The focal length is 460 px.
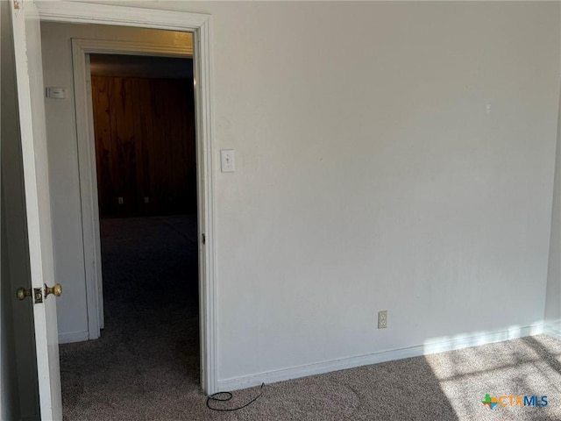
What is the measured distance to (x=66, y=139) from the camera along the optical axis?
305cm

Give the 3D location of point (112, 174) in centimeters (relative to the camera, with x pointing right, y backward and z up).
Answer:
(-291, -806, 63)

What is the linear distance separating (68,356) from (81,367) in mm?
210

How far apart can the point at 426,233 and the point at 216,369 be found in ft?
4.91

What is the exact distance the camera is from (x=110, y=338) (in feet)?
10.7

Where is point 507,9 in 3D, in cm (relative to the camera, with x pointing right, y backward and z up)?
(140, -288, 125)

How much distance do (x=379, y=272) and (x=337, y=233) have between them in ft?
1.26

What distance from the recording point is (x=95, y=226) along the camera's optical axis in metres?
3.30

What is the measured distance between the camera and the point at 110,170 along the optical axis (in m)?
8.04

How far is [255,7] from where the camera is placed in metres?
2.36

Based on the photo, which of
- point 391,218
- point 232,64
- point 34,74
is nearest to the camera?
point 34,74

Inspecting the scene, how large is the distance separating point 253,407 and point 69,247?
1.66m

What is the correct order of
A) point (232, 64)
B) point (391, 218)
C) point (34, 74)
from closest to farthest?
point (34, 74), point (232, 64), point (391, 218)

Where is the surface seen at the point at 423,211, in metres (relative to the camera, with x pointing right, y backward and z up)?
(0.88, -2.87, -0.01)

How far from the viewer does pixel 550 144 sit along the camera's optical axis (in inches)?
124

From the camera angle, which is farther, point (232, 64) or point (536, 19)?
point (536, 19)

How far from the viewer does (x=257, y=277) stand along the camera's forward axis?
2.55m

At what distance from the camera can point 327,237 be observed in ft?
8.73

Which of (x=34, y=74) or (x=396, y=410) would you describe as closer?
(x=34, y=74)

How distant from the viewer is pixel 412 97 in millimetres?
2734

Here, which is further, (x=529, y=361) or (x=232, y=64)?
(x=529, y=361)

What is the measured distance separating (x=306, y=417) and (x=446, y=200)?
155 cm

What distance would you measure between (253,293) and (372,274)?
75 centimetres
